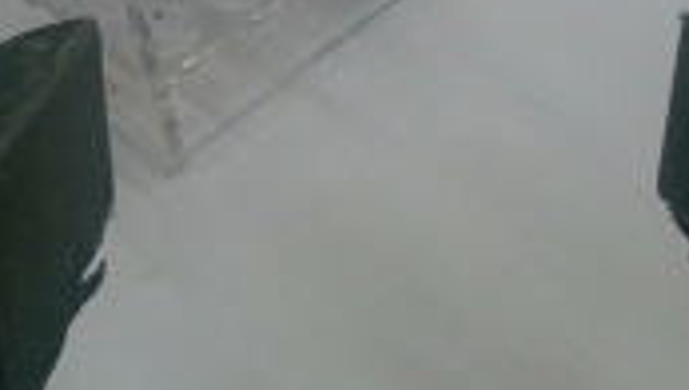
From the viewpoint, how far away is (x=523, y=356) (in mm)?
193

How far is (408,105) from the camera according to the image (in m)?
0.242

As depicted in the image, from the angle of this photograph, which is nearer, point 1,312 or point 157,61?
point 1,312

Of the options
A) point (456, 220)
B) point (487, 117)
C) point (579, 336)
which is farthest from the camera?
point (487, 117)

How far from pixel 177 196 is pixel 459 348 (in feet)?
0.270

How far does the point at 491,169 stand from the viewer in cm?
22.6

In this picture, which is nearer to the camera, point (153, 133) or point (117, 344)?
point (117, 344)

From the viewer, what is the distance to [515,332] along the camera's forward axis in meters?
0.196

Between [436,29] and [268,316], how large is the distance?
108mm

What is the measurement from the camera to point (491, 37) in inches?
10.17

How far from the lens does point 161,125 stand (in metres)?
0.214

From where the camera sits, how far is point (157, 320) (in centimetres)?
20.4

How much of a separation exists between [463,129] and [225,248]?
0.072 metres

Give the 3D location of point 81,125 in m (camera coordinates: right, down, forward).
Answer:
(-0.028, -0.007, 0.090)

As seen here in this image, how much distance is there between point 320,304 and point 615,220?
0.244ft

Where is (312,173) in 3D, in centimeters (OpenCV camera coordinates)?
(-0.8, -0.6, 22.9)

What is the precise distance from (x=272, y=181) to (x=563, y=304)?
78 millimetres

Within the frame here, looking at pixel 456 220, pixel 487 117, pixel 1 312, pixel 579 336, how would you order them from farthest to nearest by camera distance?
pixel 487 117 > pixel 456 220 > pixel 579 336 > pixel 1 312

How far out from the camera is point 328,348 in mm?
197

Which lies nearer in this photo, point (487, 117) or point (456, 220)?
point (456, 220)

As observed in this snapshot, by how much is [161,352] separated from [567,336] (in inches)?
3.53

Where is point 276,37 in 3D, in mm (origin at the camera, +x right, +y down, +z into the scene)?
(-19, -45, 246)

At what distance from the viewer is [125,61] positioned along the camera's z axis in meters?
0.207
